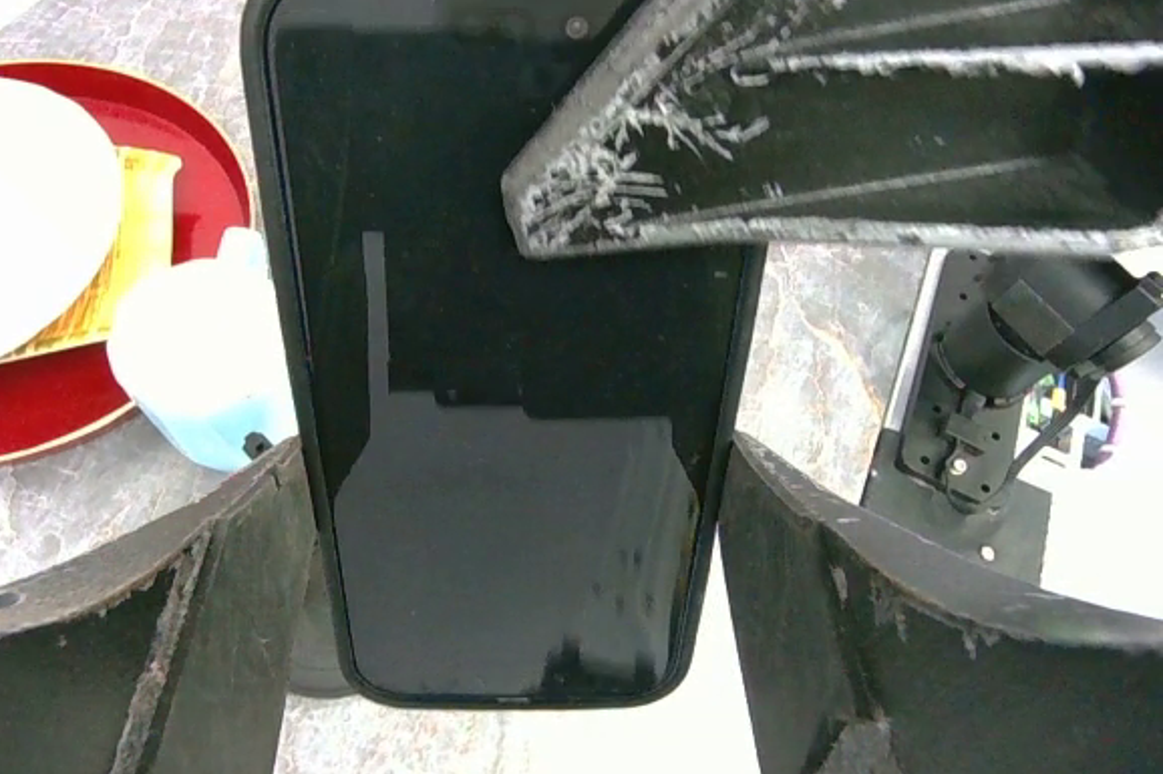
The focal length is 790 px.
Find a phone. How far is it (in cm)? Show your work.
Pixel: (516, 421)
Edge pixels: (287, 353), (738, 282)
Size in pixels = √((738 − 287)² + (353 − 282)²) = 457 px
True size ≈ 7.1 cm
Distance from the camera = focal length × true size / size in pixels = 790 × 7.1 / 457 = 12.3 cm
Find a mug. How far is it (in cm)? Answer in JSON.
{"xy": [194, 342], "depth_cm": 36.5}
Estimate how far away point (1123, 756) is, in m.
0.051
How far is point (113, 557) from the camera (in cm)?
8.9
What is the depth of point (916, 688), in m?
0.071
